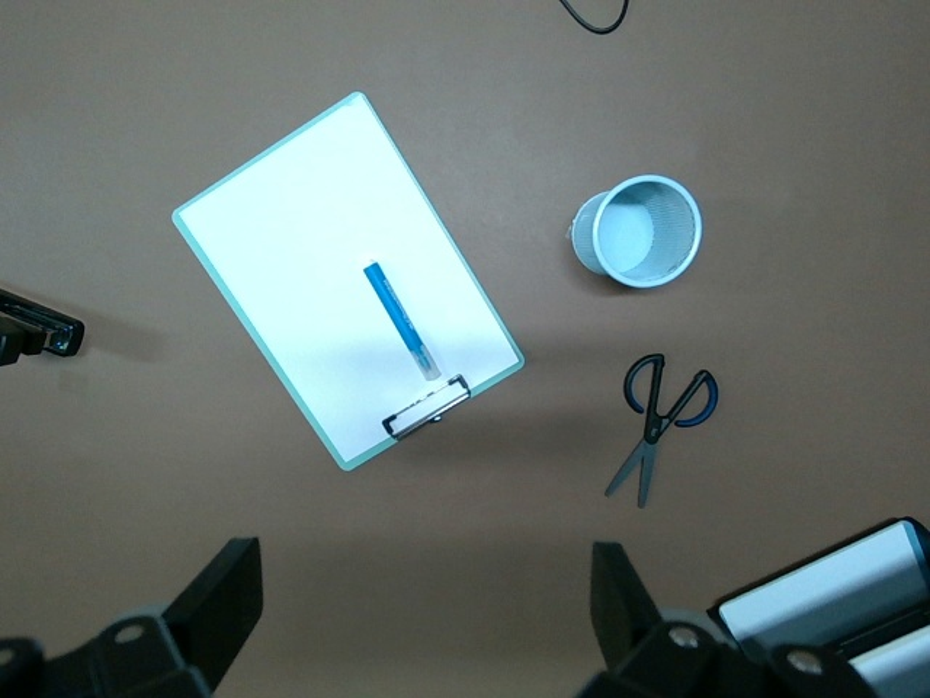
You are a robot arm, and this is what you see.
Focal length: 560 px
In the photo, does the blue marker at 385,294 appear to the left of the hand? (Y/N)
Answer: Y
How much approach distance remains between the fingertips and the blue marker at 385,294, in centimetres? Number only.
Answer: 39.3
